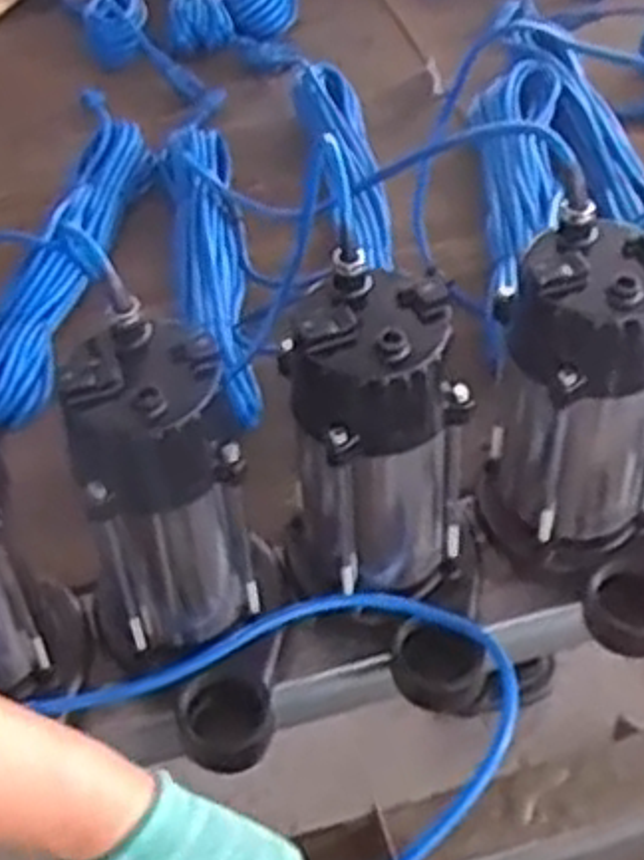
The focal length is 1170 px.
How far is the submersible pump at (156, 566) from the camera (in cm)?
67.1
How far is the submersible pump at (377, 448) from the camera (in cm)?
68.2
